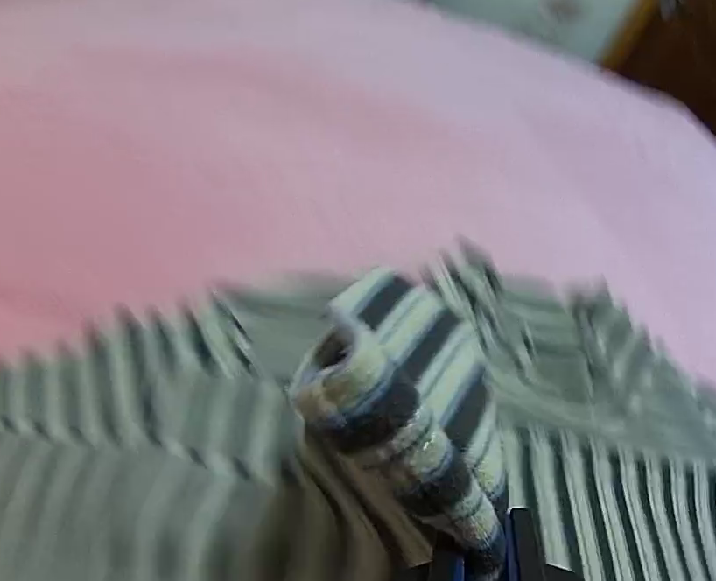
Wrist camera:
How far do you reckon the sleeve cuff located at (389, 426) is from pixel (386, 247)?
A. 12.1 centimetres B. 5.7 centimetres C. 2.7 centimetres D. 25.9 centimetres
D
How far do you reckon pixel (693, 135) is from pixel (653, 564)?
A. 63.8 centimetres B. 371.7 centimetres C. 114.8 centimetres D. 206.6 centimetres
C
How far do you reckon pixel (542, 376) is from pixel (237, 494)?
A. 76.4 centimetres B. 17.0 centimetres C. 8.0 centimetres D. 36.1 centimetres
B
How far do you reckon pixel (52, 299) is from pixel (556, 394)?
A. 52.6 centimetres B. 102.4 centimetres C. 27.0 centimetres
C
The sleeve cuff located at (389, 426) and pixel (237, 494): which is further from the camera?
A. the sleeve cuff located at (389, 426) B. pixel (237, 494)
B
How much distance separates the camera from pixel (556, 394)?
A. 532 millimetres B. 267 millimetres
B
